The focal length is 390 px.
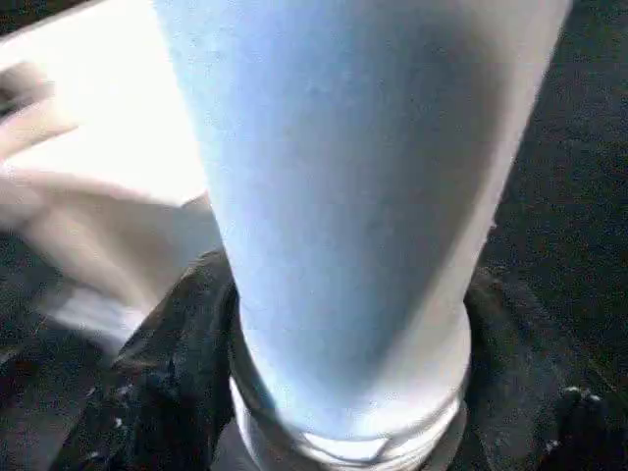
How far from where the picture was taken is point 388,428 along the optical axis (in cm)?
7.4

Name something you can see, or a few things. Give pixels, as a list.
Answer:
- upright leg (343, 196)

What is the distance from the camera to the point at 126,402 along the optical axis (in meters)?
0.057

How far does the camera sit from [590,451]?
0.189ft

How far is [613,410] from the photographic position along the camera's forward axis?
0.056 metres

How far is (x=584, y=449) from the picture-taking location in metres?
0.058
